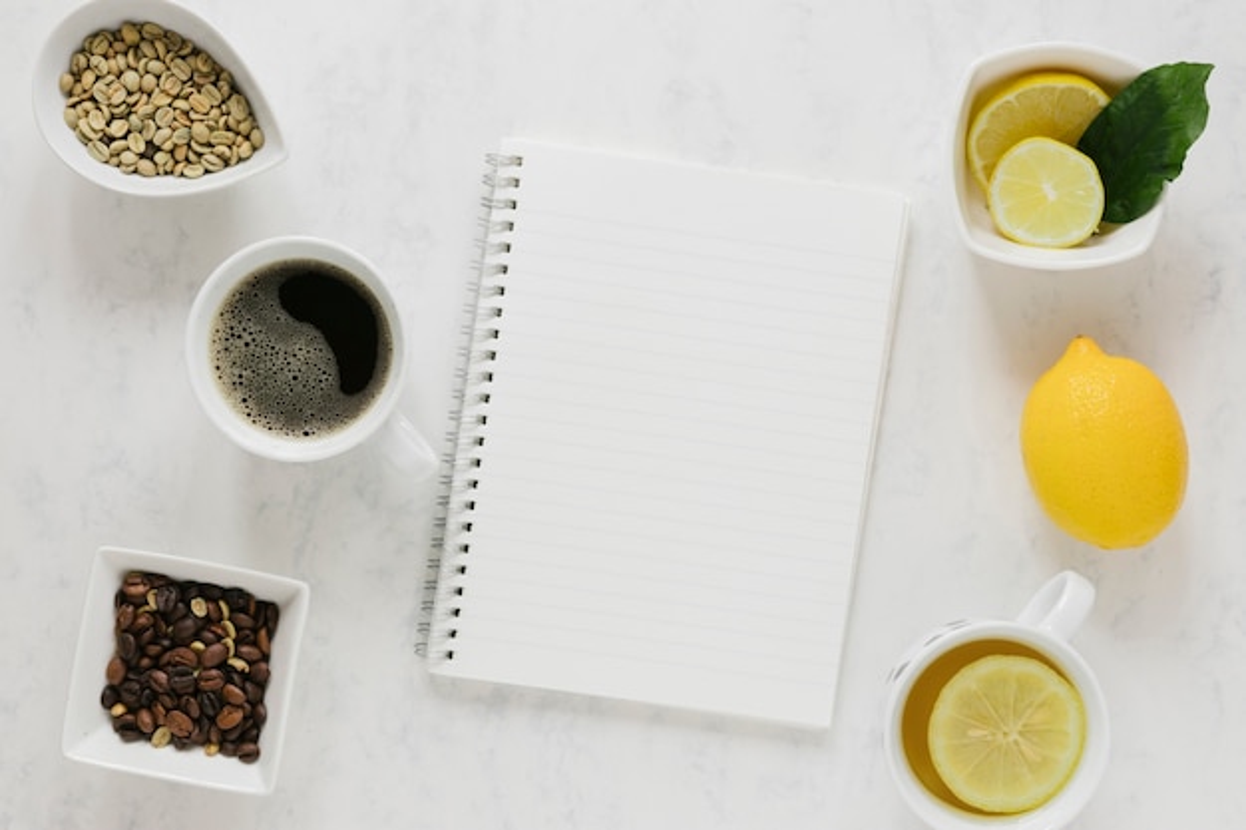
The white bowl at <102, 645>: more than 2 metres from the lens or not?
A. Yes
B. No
B
